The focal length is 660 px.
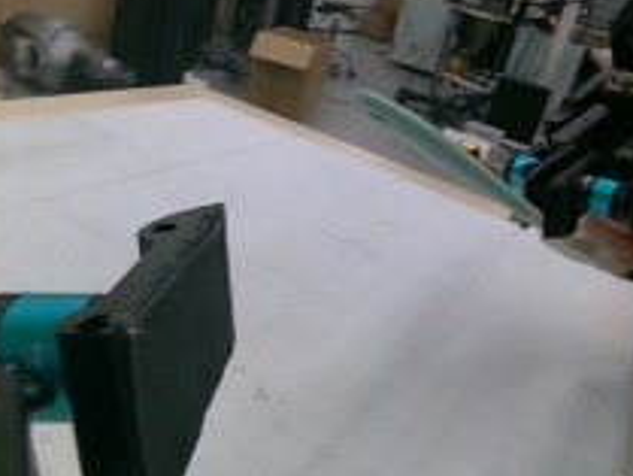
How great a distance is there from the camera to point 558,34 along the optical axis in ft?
11.062

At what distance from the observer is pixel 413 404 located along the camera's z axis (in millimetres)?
328

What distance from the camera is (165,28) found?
147.0cm

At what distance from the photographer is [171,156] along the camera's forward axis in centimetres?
56.1

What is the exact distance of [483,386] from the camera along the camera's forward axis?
1.168ft

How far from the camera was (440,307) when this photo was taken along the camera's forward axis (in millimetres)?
427

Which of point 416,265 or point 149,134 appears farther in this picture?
point 149,134

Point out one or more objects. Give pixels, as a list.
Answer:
- spatula (437, 153)

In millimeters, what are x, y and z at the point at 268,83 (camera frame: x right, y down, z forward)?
(-214, -706, 3018)

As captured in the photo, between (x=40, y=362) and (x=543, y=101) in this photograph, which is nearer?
(x=40, y=362)

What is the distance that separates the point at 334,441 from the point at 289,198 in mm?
276

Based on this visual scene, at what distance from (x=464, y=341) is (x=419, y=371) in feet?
0.173

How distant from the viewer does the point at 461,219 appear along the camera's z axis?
0.587 m

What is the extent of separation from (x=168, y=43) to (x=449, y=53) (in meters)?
2.885

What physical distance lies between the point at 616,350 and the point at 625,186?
0.710 feet

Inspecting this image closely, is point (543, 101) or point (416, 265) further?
point (543, 101)

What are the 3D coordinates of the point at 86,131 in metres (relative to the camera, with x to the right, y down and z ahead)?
(-0.190, -0.089, 0.567)

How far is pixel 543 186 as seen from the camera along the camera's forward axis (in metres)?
0.271
